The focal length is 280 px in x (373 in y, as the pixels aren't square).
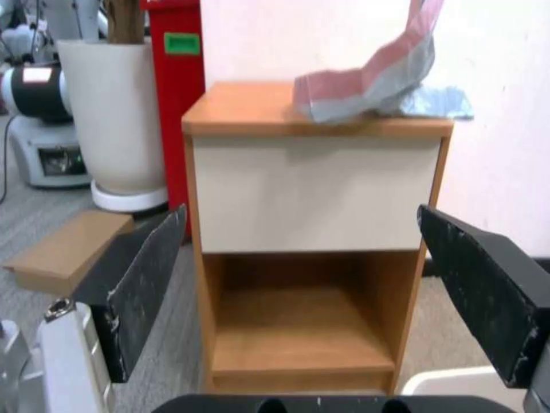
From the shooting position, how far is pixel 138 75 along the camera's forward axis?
0.88m

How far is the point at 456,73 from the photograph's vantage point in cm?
67.1

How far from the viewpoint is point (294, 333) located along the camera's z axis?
613 millimetres

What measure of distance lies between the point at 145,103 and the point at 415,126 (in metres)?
0.84

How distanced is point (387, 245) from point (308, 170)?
0.17 metres

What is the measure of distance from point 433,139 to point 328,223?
0.17m

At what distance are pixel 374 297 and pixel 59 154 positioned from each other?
1323mm

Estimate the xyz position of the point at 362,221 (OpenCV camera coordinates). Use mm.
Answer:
(137, 15, 440)

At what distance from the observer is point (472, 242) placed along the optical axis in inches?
3.50

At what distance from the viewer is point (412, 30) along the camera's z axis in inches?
11.30

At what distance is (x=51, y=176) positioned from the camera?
1214 millimetres

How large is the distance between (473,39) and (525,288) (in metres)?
0.76

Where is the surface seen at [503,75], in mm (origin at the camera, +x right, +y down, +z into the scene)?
(558, -243, 675)

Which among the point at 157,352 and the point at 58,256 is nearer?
the point at 157,352

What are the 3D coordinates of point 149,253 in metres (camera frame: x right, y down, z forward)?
(-0.042, 0.011, 0.093)

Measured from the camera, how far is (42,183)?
4.007 ft

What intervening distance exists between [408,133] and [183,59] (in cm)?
64.3

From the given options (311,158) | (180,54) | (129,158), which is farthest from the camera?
(129,158)

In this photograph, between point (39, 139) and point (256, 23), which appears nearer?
point (256, 23)

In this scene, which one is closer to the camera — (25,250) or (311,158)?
(311,158)

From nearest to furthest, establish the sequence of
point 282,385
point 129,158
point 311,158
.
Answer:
point 311,158 < point 282,385 < point 129,158

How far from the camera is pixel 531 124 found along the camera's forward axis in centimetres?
71.7

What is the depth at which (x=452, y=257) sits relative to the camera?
0.322ft
